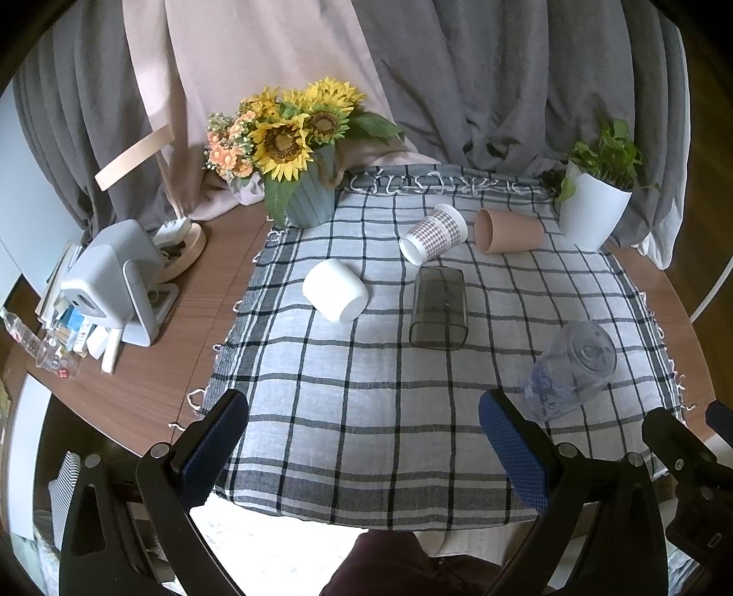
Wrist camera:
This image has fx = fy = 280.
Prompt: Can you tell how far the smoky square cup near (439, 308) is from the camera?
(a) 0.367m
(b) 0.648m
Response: (a) 0.367m

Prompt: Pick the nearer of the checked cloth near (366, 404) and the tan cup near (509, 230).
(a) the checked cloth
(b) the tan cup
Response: (a) the checked cloth

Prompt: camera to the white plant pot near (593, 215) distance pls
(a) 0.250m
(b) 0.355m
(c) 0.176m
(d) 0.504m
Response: (b) 0.355m

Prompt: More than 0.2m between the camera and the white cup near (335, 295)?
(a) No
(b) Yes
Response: (b) Yes

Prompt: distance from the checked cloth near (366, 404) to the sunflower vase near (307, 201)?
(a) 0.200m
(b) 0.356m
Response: (b) 0.356m

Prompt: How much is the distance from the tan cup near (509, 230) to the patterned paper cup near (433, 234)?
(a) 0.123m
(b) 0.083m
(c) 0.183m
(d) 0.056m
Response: (a) 0.123m

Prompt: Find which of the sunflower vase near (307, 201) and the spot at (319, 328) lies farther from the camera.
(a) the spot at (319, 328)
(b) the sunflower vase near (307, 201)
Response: (b) the sunflower vase near (307, 201)

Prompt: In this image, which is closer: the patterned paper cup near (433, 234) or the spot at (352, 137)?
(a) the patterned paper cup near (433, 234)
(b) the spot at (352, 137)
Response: (a) the patterned paper cup near (433, 234)

